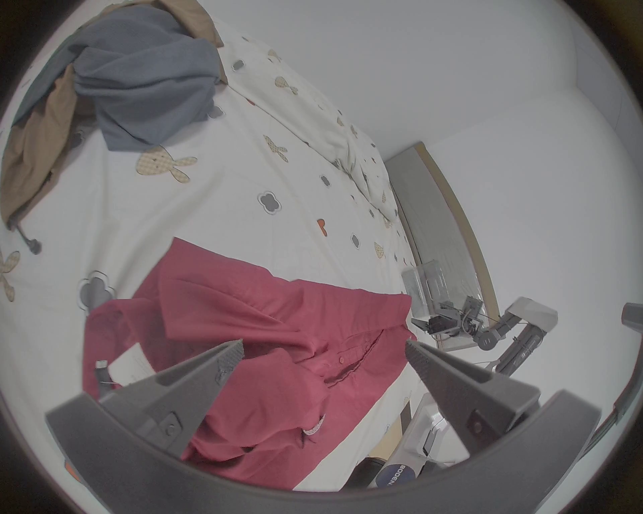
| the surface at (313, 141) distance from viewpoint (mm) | 490 |
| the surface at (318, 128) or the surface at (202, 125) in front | surface at (202, 125) |
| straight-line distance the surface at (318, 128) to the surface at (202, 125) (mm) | 376 |
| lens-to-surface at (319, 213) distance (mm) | 392 |
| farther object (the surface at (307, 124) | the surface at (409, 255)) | surface at (409, 255) |
